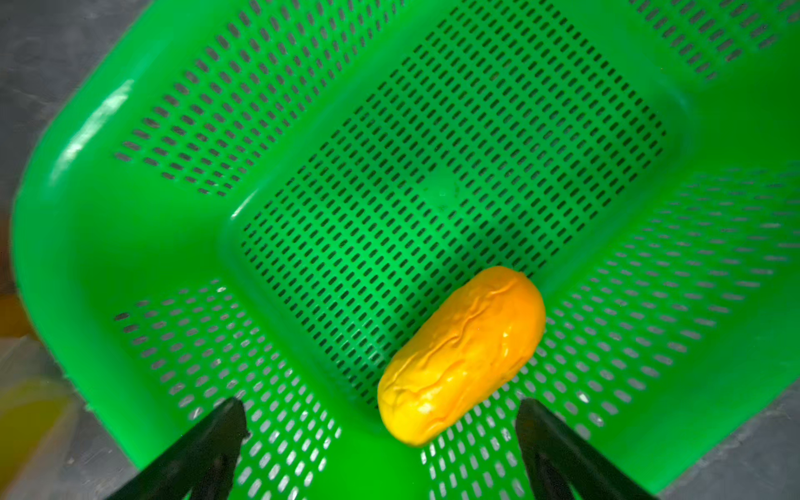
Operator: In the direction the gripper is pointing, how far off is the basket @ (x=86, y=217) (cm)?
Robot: 5.6 cm
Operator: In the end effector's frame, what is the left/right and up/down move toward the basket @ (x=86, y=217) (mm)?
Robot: 137 mm to the left, then 44 mm up
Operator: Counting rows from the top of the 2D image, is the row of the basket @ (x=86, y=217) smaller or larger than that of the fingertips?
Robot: smaller
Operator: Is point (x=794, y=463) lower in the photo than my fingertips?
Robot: yes
